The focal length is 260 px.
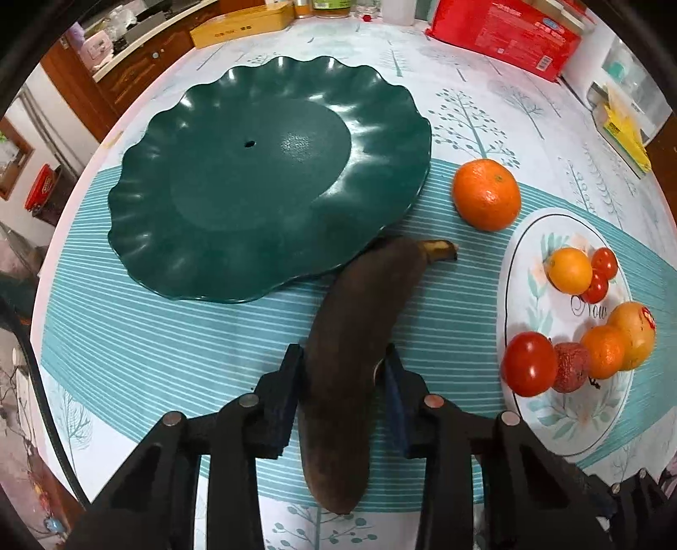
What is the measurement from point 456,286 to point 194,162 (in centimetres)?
20.2

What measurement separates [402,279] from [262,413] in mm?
78

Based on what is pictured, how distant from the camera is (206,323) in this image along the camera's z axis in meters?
0.133

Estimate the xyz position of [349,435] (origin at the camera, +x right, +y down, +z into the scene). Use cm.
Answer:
(0.5, 6.0, 9.3)

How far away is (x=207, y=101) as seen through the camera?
0.575 ft

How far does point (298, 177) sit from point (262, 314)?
8.7cm

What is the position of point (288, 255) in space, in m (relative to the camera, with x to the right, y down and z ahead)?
(-0.024, -0.015, 0.126)

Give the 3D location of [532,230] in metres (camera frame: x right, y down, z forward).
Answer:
(0.142, -0.041, 0.146)

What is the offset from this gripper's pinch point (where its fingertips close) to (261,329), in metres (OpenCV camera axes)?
(-0.039, -0.012, 0.002)

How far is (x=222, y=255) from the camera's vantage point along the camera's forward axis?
133 millimetres

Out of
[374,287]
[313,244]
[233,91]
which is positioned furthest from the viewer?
[233,91]

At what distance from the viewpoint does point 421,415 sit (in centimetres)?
7.3

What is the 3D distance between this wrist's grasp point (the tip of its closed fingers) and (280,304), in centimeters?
3.9

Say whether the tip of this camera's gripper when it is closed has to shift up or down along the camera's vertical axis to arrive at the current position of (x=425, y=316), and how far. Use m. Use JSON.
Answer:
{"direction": "up", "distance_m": 0.019}

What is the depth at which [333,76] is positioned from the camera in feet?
0.569

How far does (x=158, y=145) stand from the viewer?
6.26 inches

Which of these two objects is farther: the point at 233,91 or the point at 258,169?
the point at 233,91

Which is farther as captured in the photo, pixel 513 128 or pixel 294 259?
pixel 513 128

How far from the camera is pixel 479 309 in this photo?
0.132m

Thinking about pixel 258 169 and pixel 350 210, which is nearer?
pixel 350 210

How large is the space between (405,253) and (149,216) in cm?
16.6

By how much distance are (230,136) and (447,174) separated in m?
0.165

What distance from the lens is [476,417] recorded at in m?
0.070

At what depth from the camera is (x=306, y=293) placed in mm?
136

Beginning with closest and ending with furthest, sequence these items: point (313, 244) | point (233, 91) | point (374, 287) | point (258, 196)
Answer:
1. point (374, 287)
2. point (313, 244)
3. point (258, 196)
4. point (233, 91)

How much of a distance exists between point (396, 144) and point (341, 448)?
171 millimetres

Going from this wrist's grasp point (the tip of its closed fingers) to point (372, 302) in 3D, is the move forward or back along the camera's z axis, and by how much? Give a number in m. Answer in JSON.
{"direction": "back", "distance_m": 0.026}
